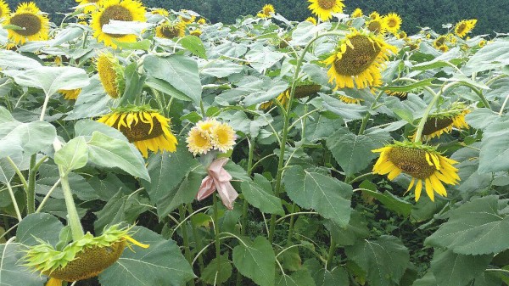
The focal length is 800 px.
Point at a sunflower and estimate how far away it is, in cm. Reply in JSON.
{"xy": [417, 166], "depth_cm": 221.4}
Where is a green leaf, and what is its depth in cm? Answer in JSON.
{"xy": [53, 78], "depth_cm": 202.9}
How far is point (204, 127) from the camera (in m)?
2.17
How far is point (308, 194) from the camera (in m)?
2.34
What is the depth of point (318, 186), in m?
2.37
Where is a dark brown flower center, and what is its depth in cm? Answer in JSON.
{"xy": [357, 56], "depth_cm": 233.7}
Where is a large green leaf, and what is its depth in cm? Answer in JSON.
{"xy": [319, 193], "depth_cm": 235.2}
